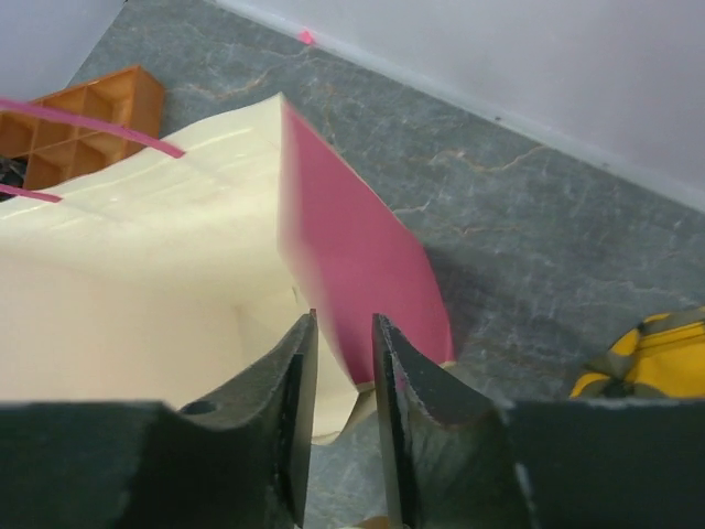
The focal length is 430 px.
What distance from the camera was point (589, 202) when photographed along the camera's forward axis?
37.3 cm

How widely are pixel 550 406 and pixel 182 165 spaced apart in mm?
174

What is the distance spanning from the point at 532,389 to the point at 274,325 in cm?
23.1

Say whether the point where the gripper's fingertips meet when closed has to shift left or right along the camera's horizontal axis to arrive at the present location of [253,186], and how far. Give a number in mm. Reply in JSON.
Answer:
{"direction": "left", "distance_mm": 44}

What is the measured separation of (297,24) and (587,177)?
391 mm

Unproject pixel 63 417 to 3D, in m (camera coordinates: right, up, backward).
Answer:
(-0.023, -0.012, -0.034)

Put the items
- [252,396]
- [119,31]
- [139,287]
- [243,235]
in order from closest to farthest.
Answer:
[252,396] < [243,235] < [139,287] < [119,31]

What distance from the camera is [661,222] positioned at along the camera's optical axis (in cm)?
35.0

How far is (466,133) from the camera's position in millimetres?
428

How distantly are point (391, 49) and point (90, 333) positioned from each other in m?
0.390

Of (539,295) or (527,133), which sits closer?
(539,295)

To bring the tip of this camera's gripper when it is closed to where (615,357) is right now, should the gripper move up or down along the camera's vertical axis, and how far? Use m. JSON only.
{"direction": "down", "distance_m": 0.049}

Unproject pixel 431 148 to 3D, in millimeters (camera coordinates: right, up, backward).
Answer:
(82, 119, -436)

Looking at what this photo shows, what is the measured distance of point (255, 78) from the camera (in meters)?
0.544

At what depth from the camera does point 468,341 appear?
1.234ft

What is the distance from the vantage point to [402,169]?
44.1cm

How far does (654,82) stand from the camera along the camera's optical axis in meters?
0.288

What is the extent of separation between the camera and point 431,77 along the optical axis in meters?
0.451

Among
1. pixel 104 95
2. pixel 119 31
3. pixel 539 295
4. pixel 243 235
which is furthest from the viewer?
pixel 119 31

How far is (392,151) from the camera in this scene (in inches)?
17.73

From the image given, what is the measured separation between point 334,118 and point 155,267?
0.291 metres

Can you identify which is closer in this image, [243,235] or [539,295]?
[243,235]

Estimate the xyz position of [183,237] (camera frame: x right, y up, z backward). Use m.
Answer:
(-0.094, 0.016, -0.241)

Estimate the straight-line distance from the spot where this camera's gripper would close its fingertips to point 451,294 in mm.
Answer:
260

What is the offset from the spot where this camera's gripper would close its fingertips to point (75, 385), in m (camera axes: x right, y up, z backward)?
(-0.146, -0.044, -0.080)

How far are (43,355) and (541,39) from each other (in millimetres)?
381

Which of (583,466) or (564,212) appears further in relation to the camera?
(564,212)
